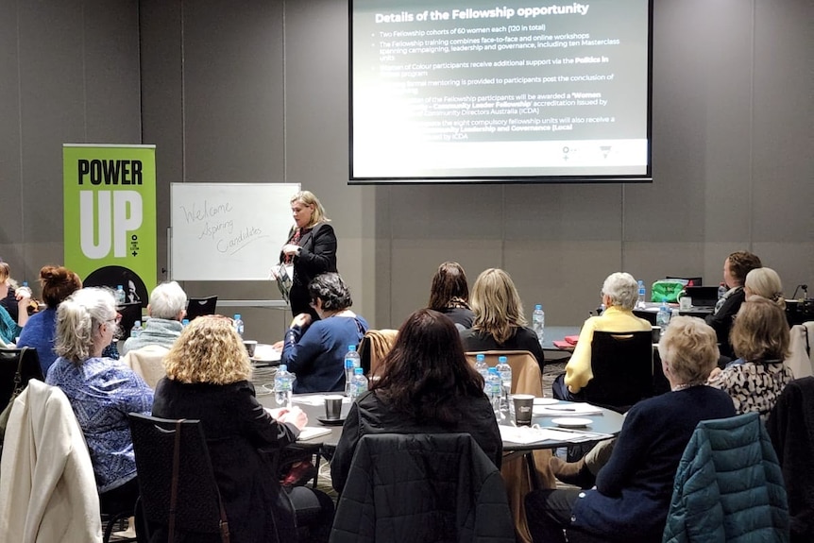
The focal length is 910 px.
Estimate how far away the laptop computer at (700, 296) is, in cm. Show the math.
Edge pixels: (681, 295), (718, 297)
True size ~ 29.4 cm
Apparent size = sqrt((718 - 681)**2 + (297 - 295)**2) = 37 px
Depth = focal length * true size / apparent size = 910 * 29.4 / 37 = 723.1 cm
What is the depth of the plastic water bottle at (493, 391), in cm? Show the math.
Edge pixels: (495, 366), (497, 423)
True size ~ 22.3 cm
Apparent size = sqrt((497 - 495)**2 + (423 - 366)**2) = 57 px
Depth = focal length * true size / apparent size = 910 * 22.3 / 57 = 356.0 cm
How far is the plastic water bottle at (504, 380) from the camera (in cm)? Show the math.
Edge pixels: (502, 355), (507, 410)
True size ~ 23.1 cm
Apparent size = sqrt((507 - 502)**2 + (410 - 355)**2) = 55 px
Depth = focal length * true size / apparent size = 910 * 23.1 / 55 = 382.2 cm
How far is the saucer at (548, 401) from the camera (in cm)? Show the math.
Edge pixels: (533, 401), (560, 401)
True size ~ 11.4 cm
Apparent size = 560 - 533 = 27 px
Depth = focal length * true size / apparent size = 910 * 11.4 / 27 = 384.2 cm
